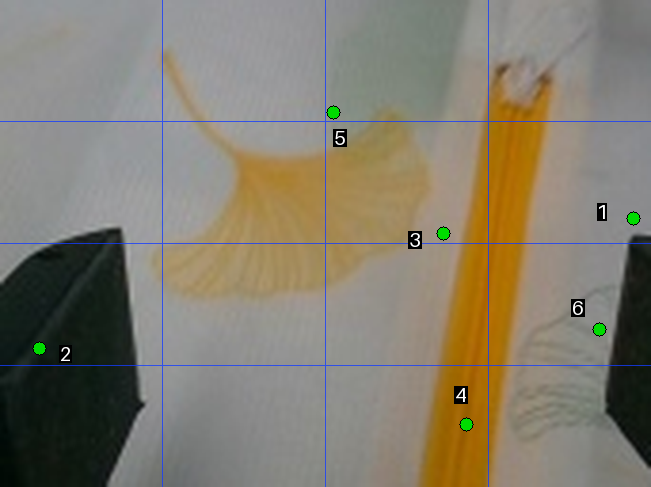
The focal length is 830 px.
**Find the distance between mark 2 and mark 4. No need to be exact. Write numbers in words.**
Eight centimetres

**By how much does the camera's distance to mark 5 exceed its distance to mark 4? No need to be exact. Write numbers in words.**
Three centimetres

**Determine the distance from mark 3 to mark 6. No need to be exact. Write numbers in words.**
Three centimetres

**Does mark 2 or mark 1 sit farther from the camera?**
Mark 1

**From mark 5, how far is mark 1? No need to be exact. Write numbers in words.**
Six centimetres

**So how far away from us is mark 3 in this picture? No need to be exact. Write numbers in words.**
Fifteen centimetres

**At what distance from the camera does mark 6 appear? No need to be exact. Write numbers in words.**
Fourteen centimetres

